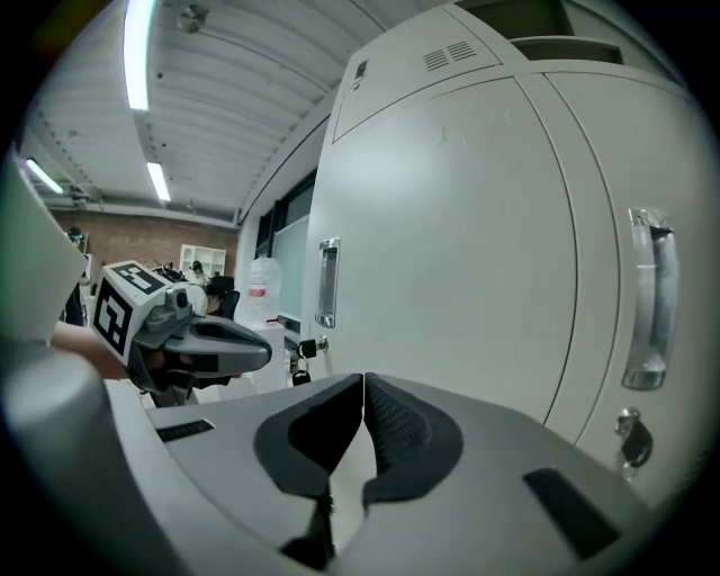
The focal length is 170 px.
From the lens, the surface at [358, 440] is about 162 mm away.
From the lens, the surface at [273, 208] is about 2677 mm away.
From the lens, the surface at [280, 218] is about 2723 mm away.
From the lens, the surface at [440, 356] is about 114 mm away.
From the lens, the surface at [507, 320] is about 86 mm away.
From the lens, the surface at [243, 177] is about 2306 mm away.
